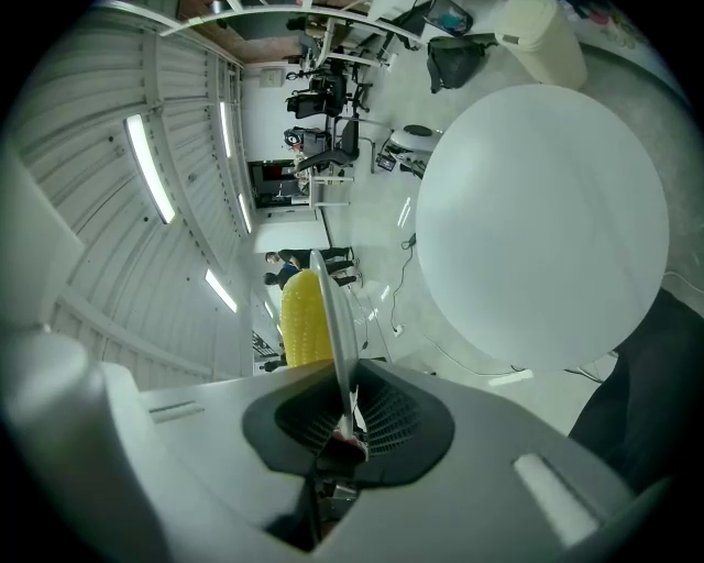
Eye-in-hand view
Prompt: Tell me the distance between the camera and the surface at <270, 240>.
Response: 4.40m

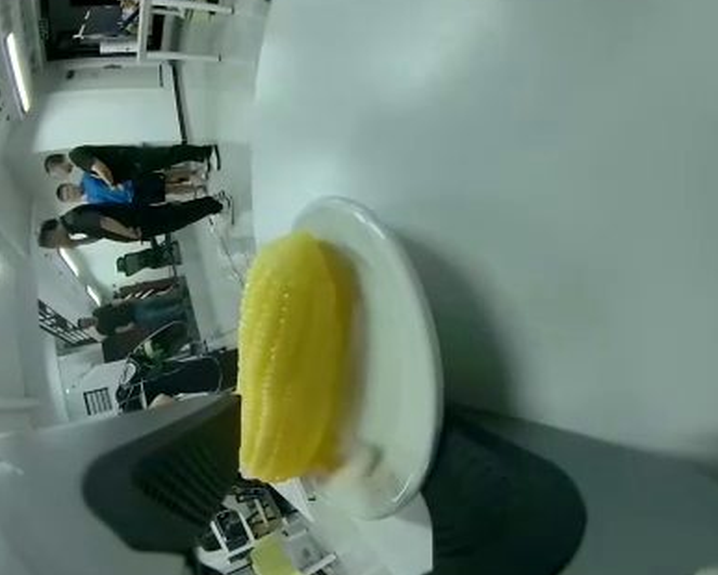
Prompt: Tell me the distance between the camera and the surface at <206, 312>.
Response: 3.62m

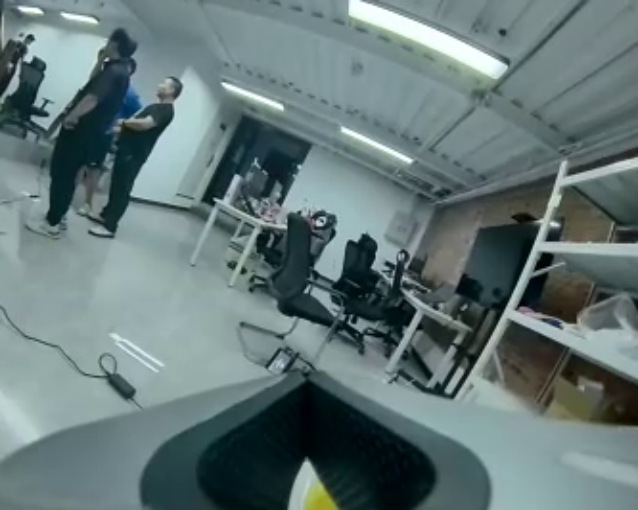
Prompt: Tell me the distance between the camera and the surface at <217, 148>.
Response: 4.33m

